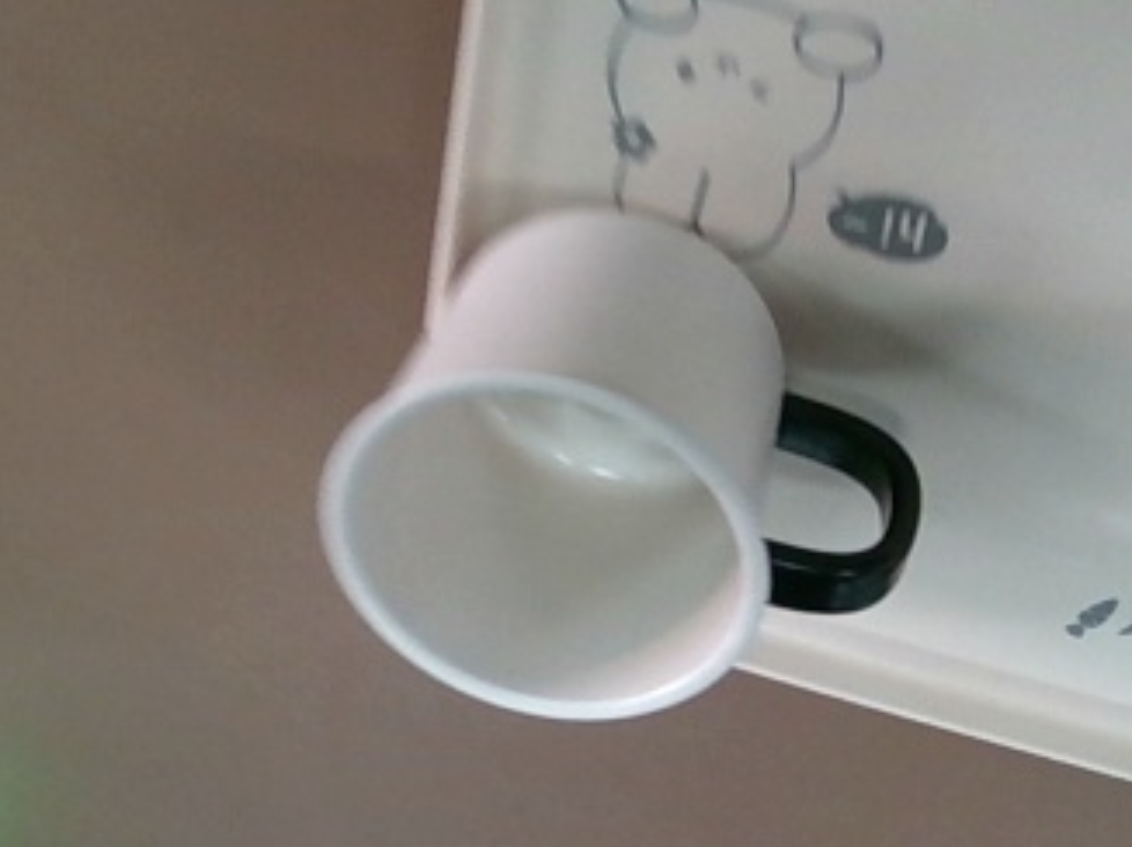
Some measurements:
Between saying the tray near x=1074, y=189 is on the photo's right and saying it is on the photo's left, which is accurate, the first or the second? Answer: The first
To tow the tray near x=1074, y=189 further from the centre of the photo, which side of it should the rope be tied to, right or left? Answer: Right
